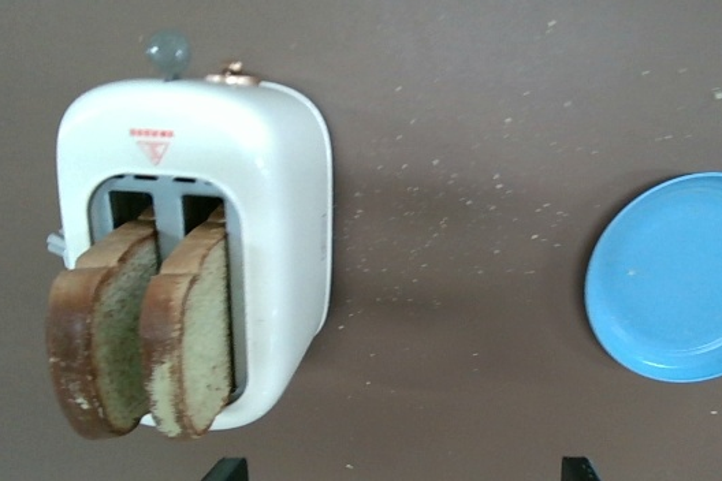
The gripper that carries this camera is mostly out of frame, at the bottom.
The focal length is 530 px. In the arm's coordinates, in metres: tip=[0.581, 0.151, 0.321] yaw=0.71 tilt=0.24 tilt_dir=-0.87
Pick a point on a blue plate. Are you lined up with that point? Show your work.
Blue plate: pixel (696, 282)
Spot straight below the gripper: (428, 220)
Offset right in the picture ≈ 0.244 m
Offset up in the picture ≈ -0.062 m
Picture right, in the arm's axes = (cos(yaw), sin(yaw)) = (cos(0.71), sin(0.71)) = (0.758, 0.652)
Picture up, in the arm's axes = (-sin(yaw), cos(yaw)) = (-0.652, 0.758)
Move = offset right × picture right + offset up × picture up = 0.244 × (0.758, 0.652) + (-0.062) × (-0.652, 0.758) = (0.225, 0.112) m
Target = tip + move = (0.581, 0.151) + (0.225, 0.112) = (0.806, 0.263) m
Length of the move = √(0.225² + 0.112²) = 0.251 m
Lined up (within 0.02 m)? 0.251 ≥ 0.02, so no
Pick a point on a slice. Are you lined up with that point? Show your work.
Slice: pixel (95, 306)
Spot straight below the gripper: (428, 220)
Offset right in the picture ≈ -0.156 m
Offset up in the picture ≈ 0.017 m, ignoring height (the point only appears below the landing spot because of the viewpoint)
Picture right, in the arm's axes = (cos(yaw), sin(yaw)) = (cos(0.71), sin(0.71)) = (0.758, 0.652)
Picture up, in the arm's axes = (-sin(yaw), cos(yaw)) = (-0.652, 0.758)
Move = offset right × picture right + offset up × picture up = -0.156 × (0.758, 0.652) + 0.017 × (-0.652, 0.758) = (-0.129, -0.089) m
Target = tip + move = (0.581, 0.151) + (-0.129, -0.089) = (0.452, 0.062) m
Length of the move = √((-0.129)² + (-0.089)²) = 0.157 m
Lined up (within 0.02 m)? 0.157 ≥ 0.02, so no
